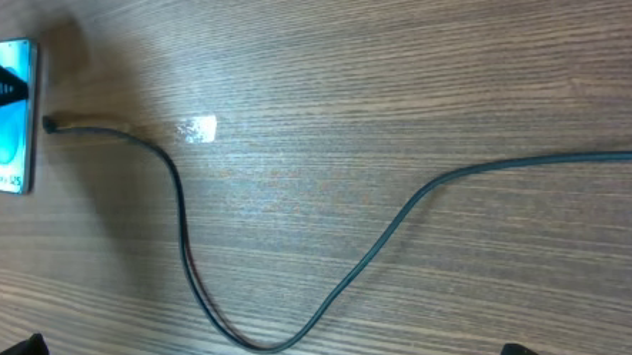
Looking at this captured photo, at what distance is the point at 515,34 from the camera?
0.249 metres

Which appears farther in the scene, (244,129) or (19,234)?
(19,234)

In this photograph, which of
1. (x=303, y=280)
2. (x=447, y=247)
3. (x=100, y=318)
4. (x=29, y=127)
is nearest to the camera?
(x=447, y=247)

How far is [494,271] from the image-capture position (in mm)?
248

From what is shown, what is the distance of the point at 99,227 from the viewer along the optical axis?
0.368 metres

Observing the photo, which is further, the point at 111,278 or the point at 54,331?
the point at 54,331

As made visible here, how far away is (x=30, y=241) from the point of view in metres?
0.406

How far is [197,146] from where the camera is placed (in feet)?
1.078

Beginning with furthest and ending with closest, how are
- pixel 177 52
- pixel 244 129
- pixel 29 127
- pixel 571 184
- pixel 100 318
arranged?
pixel 29 127, pixel 100 318, pixel 177 52, pixel 244 129, pixel 571 184

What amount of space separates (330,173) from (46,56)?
0.301 metres

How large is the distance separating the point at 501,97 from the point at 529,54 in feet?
0.080

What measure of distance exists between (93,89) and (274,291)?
0.232m

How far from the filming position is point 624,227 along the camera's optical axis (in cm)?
22.7

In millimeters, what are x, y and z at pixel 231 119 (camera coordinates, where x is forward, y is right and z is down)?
(318, -59, -40)

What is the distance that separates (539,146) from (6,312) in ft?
1.553

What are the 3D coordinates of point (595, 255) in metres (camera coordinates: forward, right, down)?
(0.231, 0.132, 0.038)

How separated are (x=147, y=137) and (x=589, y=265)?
0.970 ft

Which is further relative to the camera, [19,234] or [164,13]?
[19,234]

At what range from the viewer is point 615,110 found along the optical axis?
0.230m

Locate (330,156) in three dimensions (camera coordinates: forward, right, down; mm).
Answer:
(288, 8, -13)

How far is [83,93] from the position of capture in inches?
15.01

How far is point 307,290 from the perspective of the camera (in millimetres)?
290

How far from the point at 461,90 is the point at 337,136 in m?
0.074
